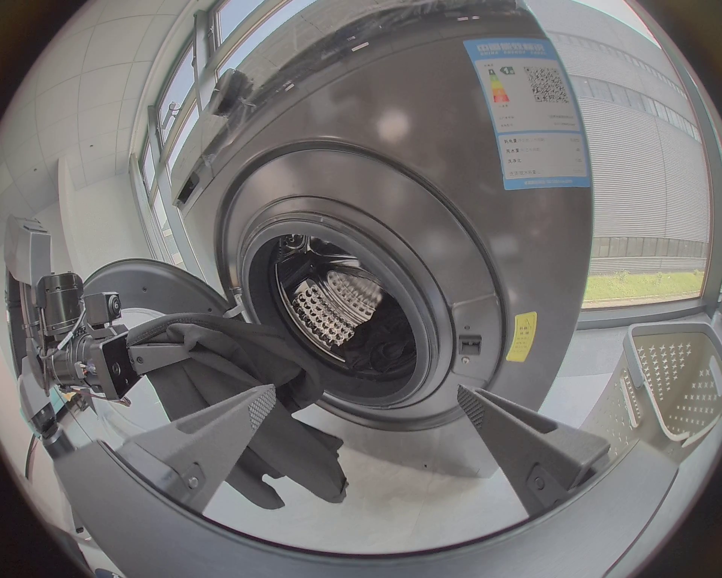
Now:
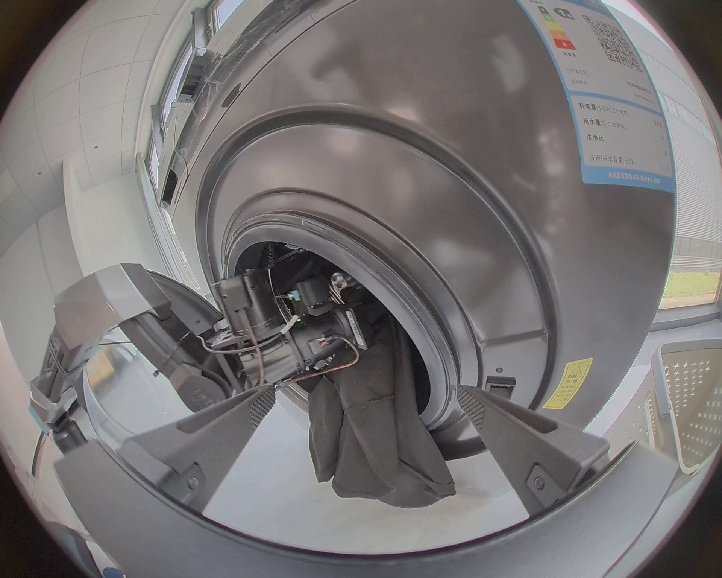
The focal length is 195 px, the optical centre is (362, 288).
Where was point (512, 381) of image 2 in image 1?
[479, 337]
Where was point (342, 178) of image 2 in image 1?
[350, 189]
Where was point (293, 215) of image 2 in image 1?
[312, 214]
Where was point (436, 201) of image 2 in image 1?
[411, 205]
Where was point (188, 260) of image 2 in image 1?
[198, 254]
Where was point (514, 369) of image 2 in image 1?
[478, 326]
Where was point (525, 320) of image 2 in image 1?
[481, 289]
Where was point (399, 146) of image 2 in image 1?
[388, 170]
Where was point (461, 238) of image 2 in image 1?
[429, 228]
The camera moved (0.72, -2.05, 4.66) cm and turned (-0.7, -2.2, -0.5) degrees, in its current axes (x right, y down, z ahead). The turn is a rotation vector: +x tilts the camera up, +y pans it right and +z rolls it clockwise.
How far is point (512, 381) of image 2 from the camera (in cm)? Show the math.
In image 1: (479, 337)
Lens distortion: too large to triangulate
Estimated depth ≈ 10.7 cm
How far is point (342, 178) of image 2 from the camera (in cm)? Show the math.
In image 1: (350, 189)
Lens distortion: too large to triangulate
Estimated depth ≈ 9.7 cm
